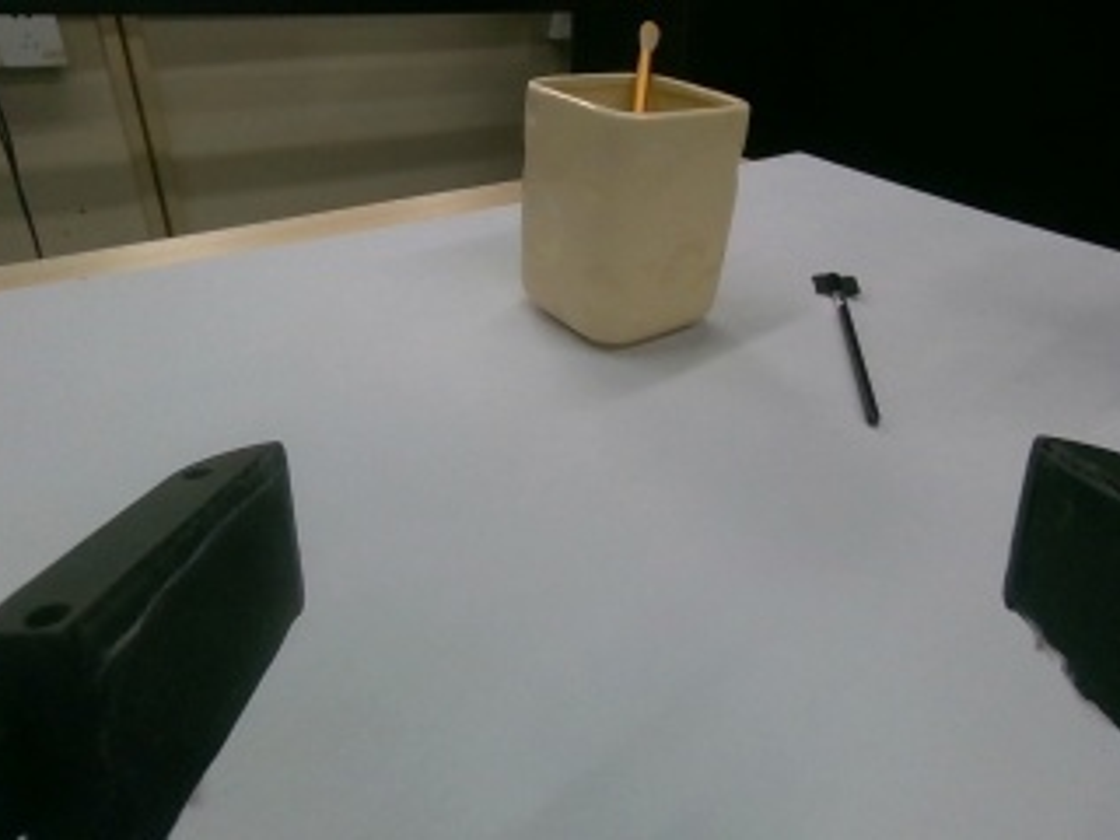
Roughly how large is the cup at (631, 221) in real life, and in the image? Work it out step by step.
True size: about 10.2 cm
Edge pixels: (626, 342), (636, 114)
Apparent size = sqrt((636 - 626)^2 + (342 - 114)^2) = 228 px
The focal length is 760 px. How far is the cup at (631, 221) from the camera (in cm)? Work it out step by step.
Depth = focal length * true size / apparent size = 760 * 10.2 / 228 = 34.0 cm
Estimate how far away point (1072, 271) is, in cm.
50.3
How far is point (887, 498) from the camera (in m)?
0.286
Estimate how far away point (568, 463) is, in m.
0.289
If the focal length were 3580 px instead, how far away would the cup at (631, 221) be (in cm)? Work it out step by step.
Depth = focal length * true size / apparent size = 3580 * 10.2 / 228 = 160.2 cm
